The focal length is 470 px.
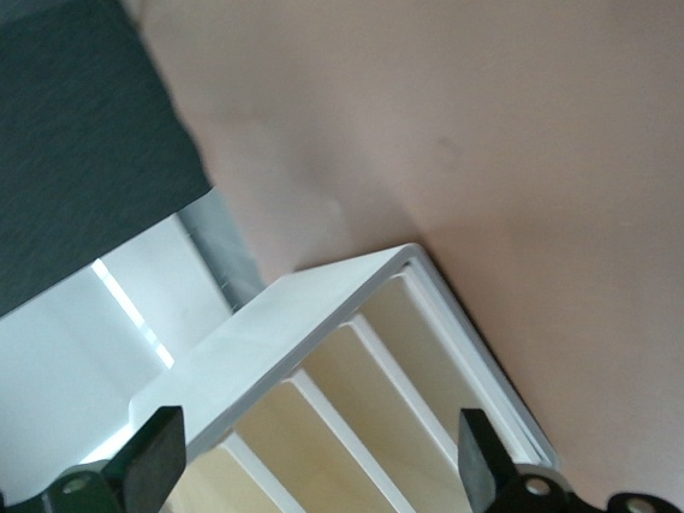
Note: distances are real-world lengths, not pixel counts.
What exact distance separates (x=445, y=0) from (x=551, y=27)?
2.61 inches

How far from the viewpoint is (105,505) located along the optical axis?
96 millimetres

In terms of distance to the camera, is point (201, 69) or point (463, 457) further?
point (201, 69)

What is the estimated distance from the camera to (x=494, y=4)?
246mm

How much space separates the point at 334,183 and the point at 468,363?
220 millimetres

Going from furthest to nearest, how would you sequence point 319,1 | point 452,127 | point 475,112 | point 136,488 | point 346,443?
point 346,443 > point 319,1 > point 452,127 > point 475,112 > point 136,488

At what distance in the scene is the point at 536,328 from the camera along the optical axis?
0.373m

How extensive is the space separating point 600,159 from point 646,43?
2.49 inches

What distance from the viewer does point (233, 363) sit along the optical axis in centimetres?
42.9

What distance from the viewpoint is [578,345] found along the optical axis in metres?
0.348

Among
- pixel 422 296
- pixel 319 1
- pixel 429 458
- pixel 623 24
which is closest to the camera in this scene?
pixel 623 24

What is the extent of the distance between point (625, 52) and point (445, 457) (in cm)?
35.9

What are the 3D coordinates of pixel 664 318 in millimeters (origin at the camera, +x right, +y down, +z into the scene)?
(197, 38, 279)

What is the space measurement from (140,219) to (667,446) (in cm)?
279.6

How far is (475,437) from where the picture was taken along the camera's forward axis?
130mm

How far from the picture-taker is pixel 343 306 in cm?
37.6

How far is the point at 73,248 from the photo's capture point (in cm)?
253.7

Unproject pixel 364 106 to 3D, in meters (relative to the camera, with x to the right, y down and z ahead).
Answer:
(0.018, -0.120, 0.373)

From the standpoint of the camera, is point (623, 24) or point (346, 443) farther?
point (346, 443)

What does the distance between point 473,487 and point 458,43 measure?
0.797 ft

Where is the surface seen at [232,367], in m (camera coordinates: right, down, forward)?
(-0.099, 0.100, 0.423)

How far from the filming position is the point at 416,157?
0.363 metres

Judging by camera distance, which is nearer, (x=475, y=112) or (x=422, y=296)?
(x=475, y=112)
